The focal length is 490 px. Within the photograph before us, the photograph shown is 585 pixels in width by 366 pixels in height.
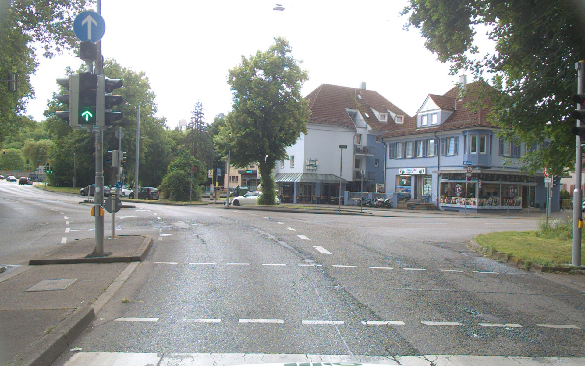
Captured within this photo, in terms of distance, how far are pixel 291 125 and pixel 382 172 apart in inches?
1013

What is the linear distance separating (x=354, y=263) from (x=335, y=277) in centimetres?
166

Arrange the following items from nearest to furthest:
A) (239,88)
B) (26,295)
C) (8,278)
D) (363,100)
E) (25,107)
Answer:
(26,295) → (8,278) → (239,88) → (25,107) → (363,100)

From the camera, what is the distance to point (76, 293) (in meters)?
6.61

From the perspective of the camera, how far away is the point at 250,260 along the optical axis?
9.91 meters

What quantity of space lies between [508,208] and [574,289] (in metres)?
39.1

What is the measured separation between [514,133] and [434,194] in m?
33.7

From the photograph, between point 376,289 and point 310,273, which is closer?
point 376,289

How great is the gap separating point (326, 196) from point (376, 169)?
789 cm

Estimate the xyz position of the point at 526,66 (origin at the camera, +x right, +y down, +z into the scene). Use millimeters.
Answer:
(7445, -3509, 16014)

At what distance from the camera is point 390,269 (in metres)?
9.44

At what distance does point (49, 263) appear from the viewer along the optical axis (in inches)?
367

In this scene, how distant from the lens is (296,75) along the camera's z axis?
34.7m

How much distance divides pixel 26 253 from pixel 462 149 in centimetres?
3972

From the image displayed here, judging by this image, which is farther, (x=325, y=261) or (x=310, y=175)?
(x=310, y=175)

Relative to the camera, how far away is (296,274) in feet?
28.1

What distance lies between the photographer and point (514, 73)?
16.6 metres

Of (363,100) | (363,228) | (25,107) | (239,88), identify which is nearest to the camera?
(363,228)

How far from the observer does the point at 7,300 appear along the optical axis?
6405mm

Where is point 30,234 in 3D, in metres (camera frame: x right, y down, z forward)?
(-8.10, 1.57, 14.96)

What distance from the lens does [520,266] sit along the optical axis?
34.8 ft

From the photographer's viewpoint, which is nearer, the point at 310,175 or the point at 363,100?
the point at 310,175

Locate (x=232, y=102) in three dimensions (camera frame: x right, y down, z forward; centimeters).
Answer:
(-462, -522, 3488)
